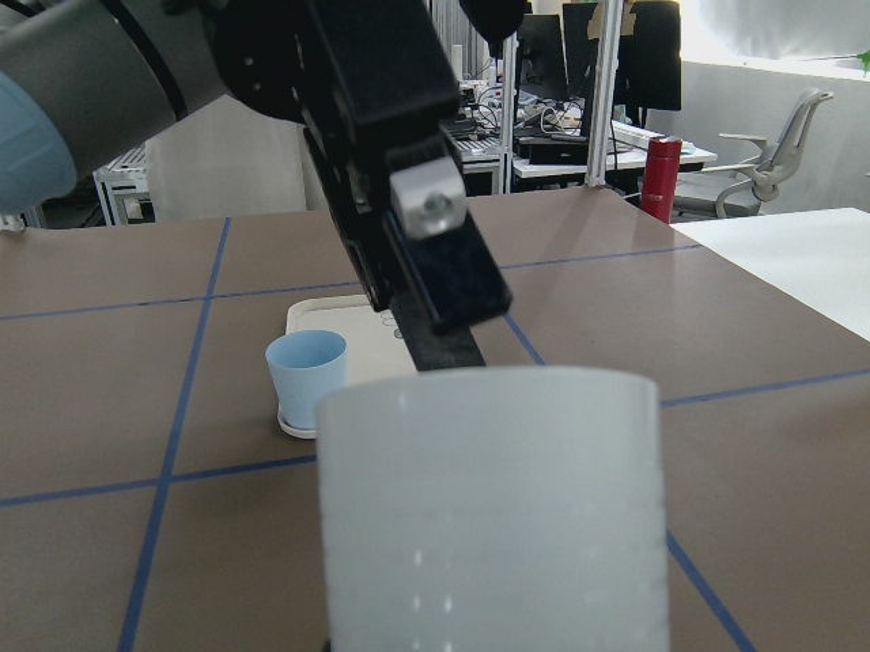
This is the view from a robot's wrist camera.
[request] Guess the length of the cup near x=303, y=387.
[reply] 9.8 cm
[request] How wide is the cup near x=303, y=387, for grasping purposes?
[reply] 6.7 cm
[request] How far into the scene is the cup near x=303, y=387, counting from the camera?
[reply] 58.1 cm
